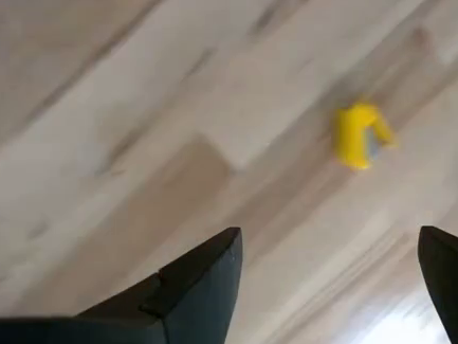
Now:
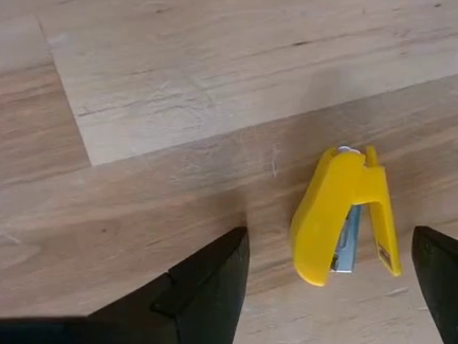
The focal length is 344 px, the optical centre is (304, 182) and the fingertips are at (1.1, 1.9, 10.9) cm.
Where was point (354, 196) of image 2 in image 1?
[365, 121]
